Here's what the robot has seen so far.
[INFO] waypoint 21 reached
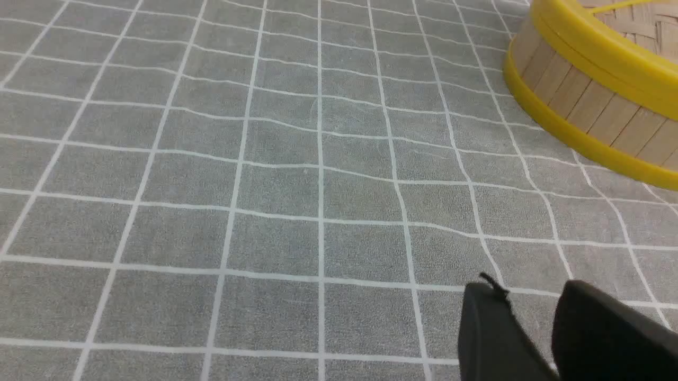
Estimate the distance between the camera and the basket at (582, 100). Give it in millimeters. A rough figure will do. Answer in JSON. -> {"result_mm": 349}
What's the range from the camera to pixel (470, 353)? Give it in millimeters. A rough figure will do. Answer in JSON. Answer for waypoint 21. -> {"result_mm": 103}
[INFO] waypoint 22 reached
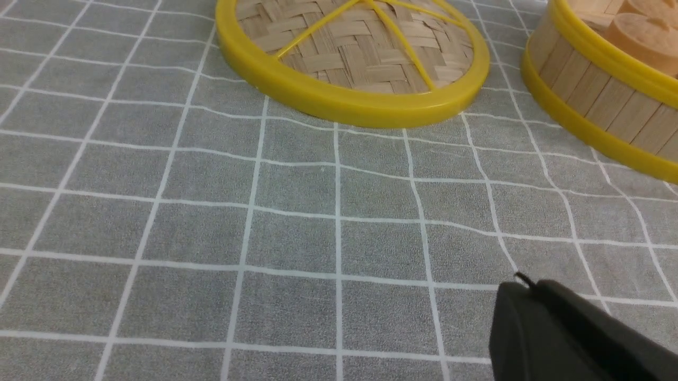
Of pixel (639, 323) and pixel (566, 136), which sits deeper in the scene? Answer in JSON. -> {"result": "pixel (566, 136)"}
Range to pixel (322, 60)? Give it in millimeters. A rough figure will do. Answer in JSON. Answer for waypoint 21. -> {"result_mm": 386}
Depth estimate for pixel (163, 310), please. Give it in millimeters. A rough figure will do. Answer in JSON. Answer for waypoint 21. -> {"result_mm": 210}
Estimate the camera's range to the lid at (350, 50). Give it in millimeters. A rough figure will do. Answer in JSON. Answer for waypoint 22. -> {"result_mm": 346}
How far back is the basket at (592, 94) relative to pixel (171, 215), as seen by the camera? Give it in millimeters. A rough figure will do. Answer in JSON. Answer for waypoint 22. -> {"result_mm": 102}
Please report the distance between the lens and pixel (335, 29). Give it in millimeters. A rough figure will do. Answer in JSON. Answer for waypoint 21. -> {"result_mm": 426}
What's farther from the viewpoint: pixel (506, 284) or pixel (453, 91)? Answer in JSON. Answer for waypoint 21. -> {"result": "pixel (453, 91)"}
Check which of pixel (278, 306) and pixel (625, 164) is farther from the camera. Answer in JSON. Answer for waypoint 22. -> {"result": "pixel (625, 164)"}
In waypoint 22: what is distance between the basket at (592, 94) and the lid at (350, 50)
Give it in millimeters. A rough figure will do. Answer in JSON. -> {"result_mm": 179}
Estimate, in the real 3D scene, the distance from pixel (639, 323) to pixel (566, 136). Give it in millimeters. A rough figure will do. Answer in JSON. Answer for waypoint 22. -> {"result_mm": 160}
